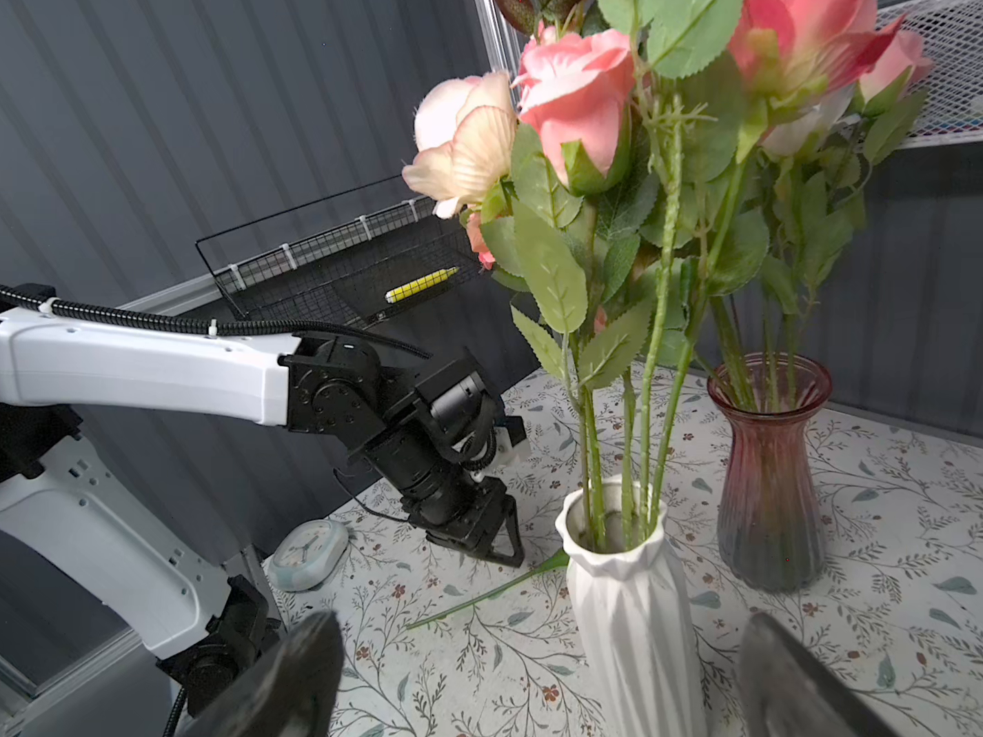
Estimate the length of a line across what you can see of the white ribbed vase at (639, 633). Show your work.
True size ≈ 7.4 cm
Opposite edges: (582, 645), (692, 623)
Size in the image = √((692 − 582)² + (645 − 623)²) = 112 px
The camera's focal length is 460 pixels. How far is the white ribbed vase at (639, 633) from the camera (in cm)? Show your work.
Depth = focal length × true size ÷ size in the image = 460 × 7.4 ÷ 112 = 30.4 cm
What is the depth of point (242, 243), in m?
0.67
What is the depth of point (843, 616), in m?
0.44
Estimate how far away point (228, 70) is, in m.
0.62
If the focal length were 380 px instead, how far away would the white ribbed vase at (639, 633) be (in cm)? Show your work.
Depth = focal length × true size ÷ size in the image = 380 × 7.4 ÷ 112 = 25.1 cm
